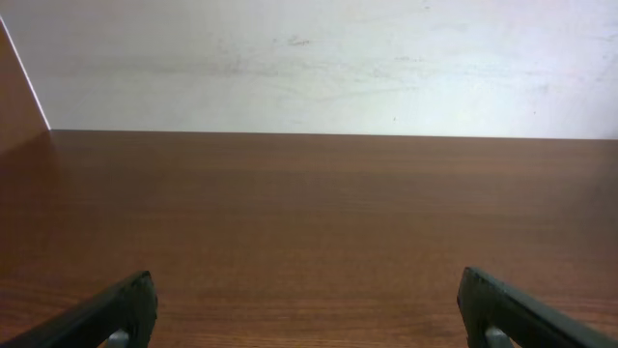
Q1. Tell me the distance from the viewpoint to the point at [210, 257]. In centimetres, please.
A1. Approximately 34.3 cm.

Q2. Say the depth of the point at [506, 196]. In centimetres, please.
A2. Approximately 44.4 cm.

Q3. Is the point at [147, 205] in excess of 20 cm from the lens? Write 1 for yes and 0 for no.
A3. 1

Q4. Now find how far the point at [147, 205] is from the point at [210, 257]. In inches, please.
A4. Approximately 5.9 in.

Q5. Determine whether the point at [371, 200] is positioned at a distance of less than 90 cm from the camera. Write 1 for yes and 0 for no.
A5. 1

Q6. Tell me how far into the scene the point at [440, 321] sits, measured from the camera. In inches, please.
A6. Approximately 10.9 in.

